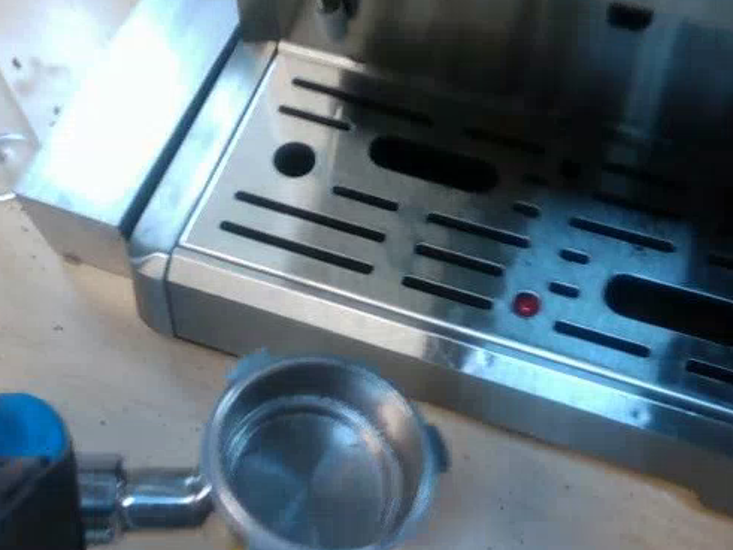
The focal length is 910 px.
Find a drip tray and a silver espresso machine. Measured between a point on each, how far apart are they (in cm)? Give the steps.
Drip tray: at (557, 281), depth ~ 35.4 cm
Silver espresso machine: at (532, 169), depth ~ 38.0 cm
Offset in the image plane ~ 4.8 cm
Depth offset = 38.0 - 35.4 = 2.6 cm
Straight-line distance = sqrt(offset in the image plane**2 + depth offset**2) = sqrt(4.8**2 + 2.6**2) = 5.5 cm
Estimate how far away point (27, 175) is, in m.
0.39
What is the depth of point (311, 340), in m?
0.36
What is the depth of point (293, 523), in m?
0.23
